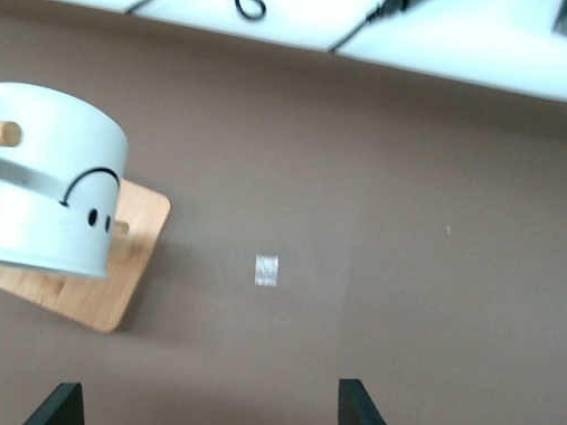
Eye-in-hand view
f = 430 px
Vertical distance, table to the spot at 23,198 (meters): 0.29
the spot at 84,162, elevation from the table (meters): 0.28
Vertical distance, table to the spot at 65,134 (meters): 0.28
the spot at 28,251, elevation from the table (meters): 0.28
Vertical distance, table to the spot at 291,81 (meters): 0.00
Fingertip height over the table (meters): 0.31
